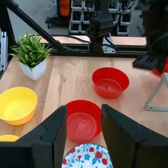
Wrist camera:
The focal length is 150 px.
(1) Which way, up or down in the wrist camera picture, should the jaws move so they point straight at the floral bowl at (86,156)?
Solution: Down
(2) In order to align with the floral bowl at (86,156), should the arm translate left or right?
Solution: Right
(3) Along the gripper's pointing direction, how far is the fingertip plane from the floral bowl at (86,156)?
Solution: 165 mm
